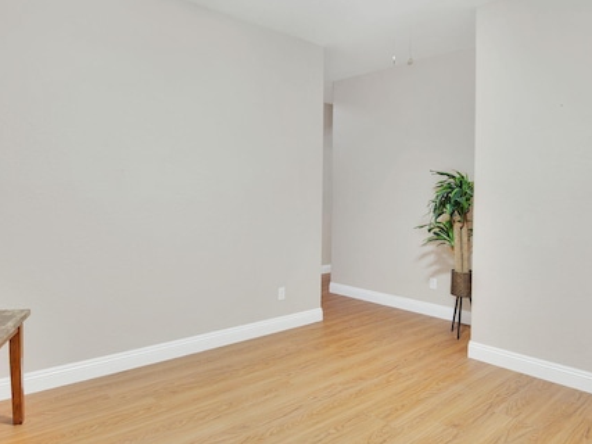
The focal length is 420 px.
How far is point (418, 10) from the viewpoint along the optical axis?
3.47 meters

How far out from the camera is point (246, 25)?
11.7 feet

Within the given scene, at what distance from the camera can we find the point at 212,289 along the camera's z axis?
3.51m

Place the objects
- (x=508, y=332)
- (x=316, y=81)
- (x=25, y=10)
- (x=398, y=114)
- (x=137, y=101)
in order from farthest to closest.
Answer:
(x=398, y=114)
(x=316, y=81)
(x=508, y=332)
(x=137, y=101)
(x=25, y=10)

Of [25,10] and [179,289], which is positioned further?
[179,289]

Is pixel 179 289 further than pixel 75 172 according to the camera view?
Yes

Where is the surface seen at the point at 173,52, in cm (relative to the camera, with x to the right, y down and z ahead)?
(-95, -132, 308)

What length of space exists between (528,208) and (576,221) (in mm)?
290

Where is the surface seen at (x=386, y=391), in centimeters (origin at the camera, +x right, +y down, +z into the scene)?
(57, 110, 290)

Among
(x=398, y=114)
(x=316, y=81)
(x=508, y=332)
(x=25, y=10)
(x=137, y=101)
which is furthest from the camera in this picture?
(x=398, y=114)

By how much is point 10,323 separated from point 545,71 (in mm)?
3775

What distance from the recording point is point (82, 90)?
2.63 meters

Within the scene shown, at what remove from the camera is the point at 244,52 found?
3.58 meters

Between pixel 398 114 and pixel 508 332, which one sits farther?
pixel 398 114

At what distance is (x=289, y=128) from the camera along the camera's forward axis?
158 inches

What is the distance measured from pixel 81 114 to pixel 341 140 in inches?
142

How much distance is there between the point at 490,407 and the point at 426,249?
2198 millimetres

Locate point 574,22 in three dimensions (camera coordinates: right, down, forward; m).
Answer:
(1.88, -1.37, 3.08)

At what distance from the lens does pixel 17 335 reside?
2100mm

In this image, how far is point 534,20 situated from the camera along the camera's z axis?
127 inches

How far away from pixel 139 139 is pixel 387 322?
3030mm

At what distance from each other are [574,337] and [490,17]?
7.98 ft

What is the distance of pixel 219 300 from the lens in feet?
11.7
